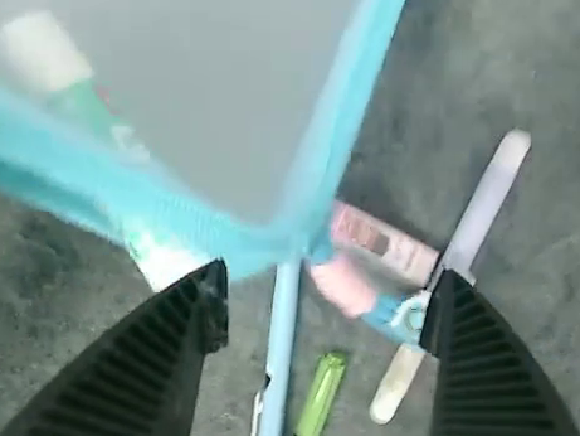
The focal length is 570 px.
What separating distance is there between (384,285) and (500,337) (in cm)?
15.3

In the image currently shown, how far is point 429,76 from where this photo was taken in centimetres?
24.1

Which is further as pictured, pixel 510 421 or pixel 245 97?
pixel 245 97

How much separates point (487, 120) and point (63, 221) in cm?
19.0

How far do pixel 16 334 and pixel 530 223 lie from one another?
0.781 feet

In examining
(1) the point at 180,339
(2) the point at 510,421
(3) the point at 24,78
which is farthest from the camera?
(3) the point at 24,78

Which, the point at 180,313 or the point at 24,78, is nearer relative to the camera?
the point at 180,313

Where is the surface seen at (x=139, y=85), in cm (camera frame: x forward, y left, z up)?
(23.6, 6.4, 5.6)

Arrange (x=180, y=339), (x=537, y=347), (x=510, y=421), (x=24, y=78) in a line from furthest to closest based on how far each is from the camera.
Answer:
(x=537, y=347)
(x=24, y=78)
(x=180, y=339)
(x=510, y=421)

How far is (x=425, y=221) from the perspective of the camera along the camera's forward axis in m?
0.256

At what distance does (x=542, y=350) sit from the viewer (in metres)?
0.272

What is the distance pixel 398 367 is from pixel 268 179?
108 millimetres

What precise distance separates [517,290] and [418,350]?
5.3 centimetres

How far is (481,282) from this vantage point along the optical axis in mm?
263

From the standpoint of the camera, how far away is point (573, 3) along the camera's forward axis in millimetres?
236

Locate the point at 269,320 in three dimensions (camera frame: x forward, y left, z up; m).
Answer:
(0.264, 0.009, -0.047)

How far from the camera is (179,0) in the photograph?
0.229 meters

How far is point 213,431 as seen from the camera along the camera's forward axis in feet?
0.901

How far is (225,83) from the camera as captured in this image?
0.779 feet

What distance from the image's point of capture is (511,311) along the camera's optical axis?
10.52 inches

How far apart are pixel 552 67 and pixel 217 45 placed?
14.3 centimetres

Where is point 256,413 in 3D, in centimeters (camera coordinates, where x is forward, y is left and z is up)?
(27.3, 1.6, -9.2)
